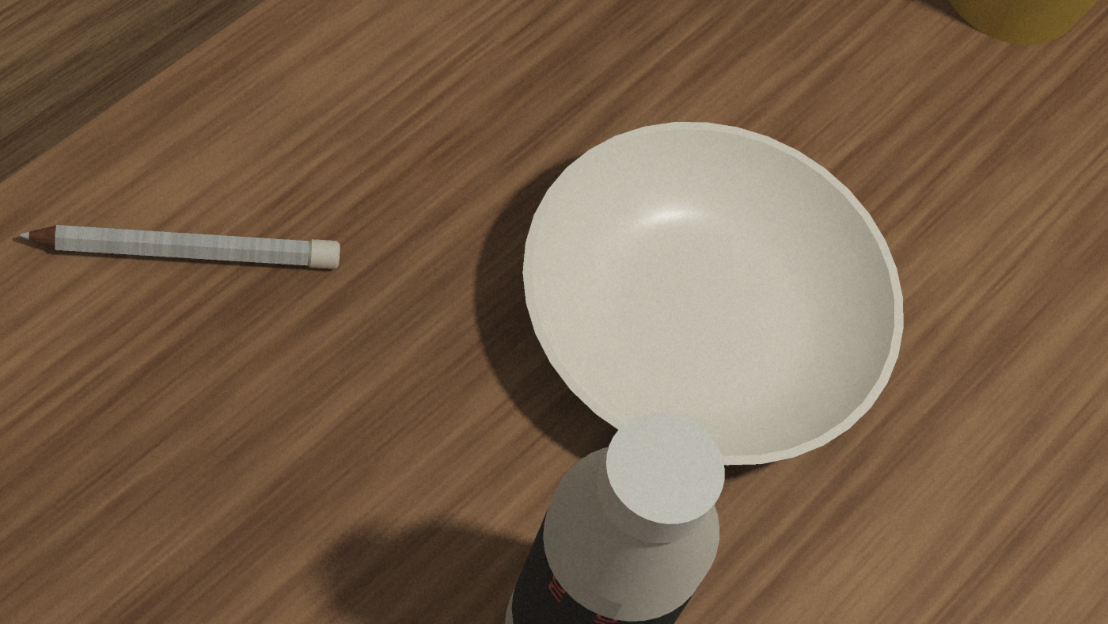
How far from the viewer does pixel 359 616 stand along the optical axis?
576 millimetres

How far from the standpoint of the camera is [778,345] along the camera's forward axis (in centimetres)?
63.9

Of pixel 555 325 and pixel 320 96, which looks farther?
pixel 320 96

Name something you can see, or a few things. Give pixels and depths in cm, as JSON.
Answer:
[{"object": "bowl", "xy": [714, 288], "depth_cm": 64.5}]

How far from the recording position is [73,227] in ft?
2.007

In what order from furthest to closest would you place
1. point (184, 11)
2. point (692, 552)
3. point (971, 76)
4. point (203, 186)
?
1. point (184, 11)
2. point (971, 76)
3. point (203, 186)
4. point (692, 552)

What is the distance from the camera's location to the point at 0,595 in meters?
0.562

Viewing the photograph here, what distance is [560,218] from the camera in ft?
2.068

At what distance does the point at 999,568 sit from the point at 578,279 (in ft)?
0.538

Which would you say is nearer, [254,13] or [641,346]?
[641,346]

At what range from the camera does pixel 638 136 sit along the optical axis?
2.107ft

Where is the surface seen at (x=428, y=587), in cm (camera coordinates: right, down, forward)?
(-3.8, 8.3, 58.4)

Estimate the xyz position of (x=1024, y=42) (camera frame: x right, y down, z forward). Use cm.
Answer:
(17.5, -10.0, 72.0)

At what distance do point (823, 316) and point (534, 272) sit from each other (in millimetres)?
101

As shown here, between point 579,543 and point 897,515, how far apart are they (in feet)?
0.531

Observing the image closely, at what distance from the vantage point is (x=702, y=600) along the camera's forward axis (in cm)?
59.7

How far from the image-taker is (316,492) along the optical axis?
23.32 inches

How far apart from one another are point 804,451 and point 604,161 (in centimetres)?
11.8
